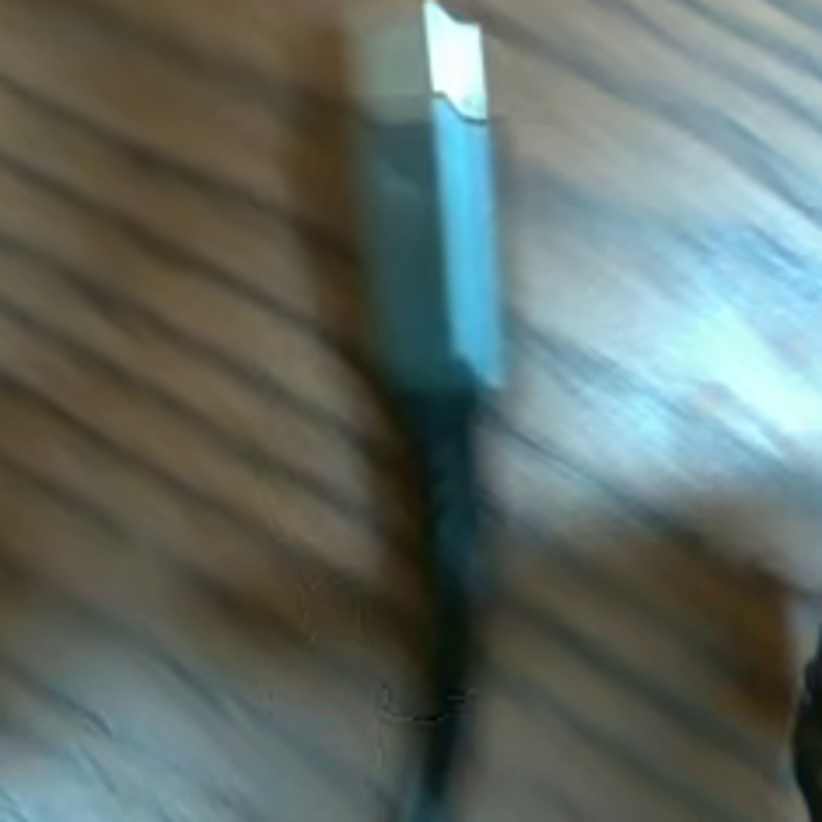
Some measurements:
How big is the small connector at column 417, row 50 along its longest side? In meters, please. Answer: It's about 0.035 m long.
